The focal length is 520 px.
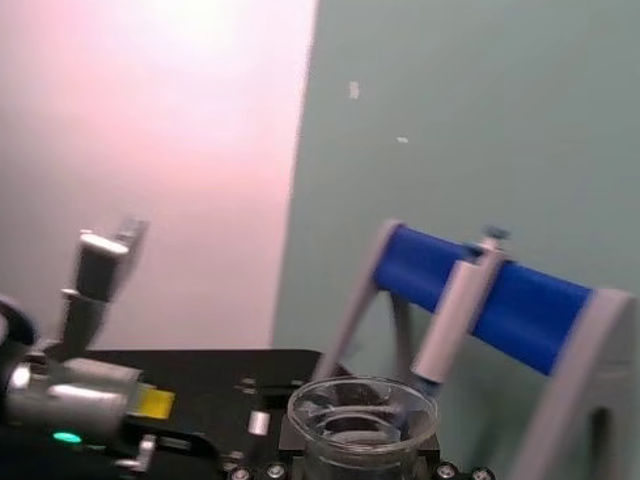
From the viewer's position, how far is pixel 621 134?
1.421 feet

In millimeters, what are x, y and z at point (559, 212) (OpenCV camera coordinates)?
(228, -26, 484)

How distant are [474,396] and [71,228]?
789mm

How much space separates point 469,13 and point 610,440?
49.9 centimetres

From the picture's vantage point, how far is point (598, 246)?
1.450ft

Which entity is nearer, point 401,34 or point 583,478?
point 583,478

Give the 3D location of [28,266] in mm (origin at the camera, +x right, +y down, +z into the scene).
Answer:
(-546, 50, 971)

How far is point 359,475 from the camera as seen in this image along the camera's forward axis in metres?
0.135

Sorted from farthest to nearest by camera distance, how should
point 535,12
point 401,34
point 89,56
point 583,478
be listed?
point 89,56, point 401,34, point 535,12, point 583,478

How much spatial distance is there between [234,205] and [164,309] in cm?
26.0

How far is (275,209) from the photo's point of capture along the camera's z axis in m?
1.095

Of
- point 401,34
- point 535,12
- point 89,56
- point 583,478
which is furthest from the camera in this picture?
point 89,56

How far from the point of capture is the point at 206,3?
0.967 meters

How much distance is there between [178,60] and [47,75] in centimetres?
22.4

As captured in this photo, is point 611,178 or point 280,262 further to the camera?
point 280,262

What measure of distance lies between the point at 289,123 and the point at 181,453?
2.645 ft

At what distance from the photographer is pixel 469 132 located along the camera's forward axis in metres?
0.611

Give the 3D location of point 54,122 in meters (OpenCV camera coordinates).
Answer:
(-0.471, -0.208, 0.933)

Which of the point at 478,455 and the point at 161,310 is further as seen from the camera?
the point at 161,310

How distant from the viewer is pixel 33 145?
0.931m

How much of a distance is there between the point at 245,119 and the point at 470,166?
559 mm

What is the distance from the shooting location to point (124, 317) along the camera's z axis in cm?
104.7

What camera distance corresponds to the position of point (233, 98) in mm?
1019
